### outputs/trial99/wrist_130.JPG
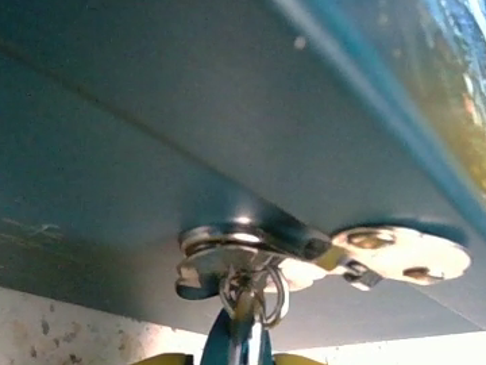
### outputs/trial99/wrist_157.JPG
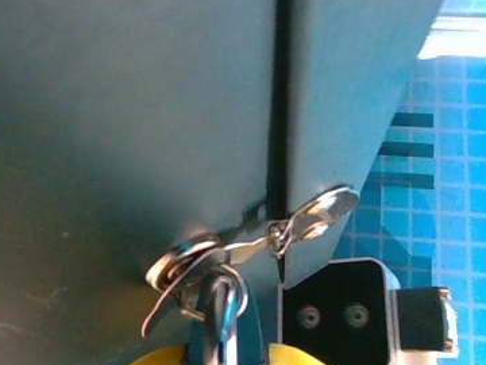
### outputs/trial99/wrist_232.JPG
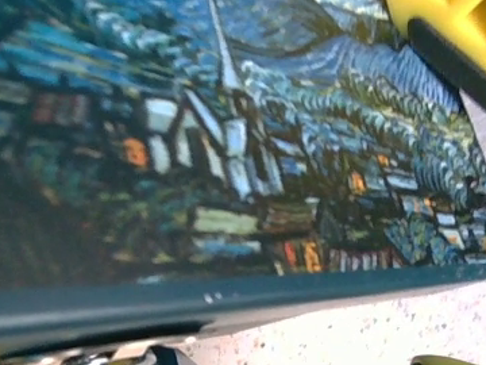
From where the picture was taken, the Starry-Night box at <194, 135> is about 5.8 cm away.
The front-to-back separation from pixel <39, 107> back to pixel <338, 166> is 2.6 cm.
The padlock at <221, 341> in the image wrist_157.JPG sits 6.6 cm from the camera.
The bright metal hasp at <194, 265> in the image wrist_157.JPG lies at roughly 7.3 cm from the camera.
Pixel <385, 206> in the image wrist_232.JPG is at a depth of 7.7 cm.
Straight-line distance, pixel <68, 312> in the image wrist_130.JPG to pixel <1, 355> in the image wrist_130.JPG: 1.5 cm.
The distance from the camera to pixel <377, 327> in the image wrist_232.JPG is 19.3 cm.
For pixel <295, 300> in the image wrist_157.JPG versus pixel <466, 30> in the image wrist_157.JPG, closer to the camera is pixel <295, 300> in the image wrist_157.JPG.
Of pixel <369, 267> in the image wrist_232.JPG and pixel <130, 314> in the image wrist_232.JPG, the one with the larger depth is pixel <369, 267> in the image wrist_232.JPG.
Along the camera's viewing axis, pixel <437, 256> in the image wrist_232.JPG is 8.2 cm out.
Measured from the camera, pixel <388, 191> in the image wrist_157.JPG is 69.2 cm away.
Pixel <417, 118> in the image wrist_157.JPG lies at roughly 72.0 cm from the camera.
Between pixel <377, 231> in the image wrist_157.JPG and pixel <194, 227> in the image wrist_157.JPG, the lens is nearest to pixel <194, 227> in the image wrist_157.JPG.
